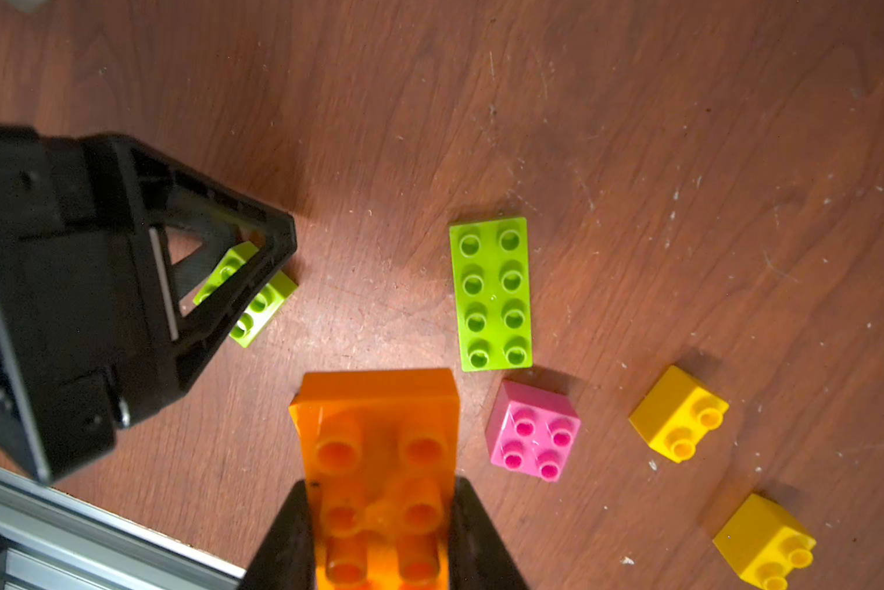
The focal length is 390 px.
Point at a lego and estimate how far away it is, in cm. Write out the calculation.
Position in the image: (763, 543)
Opposite edges: (737, 574), (792, 517)
Span in the image = sqrt((792 - 737)^2 + (574 - 517)^2) = 79 px
Actual span ≈ 3.4 cm
Distance from the camera = focal length * actual span / span in the image = 390 * 3.4 / 79 = 16.8 cm
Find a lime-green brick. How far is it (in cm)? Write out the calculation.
Position in the image: (488, 245)
Opposite edges: (487, 221), (498, 369)
Span in the image = sqrt((498 - 487)^2 + (369 - 221)^2) = 148 px
Actual span ≈ 6.2 cm
Distance from the camera = focal length * actual span / span in the image = 390 * 6.2 / 148 = 16.3 cm
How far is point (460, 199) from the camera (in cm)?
17.0
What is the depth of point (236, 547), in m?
0.235
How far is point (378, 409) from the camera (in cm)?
7.8
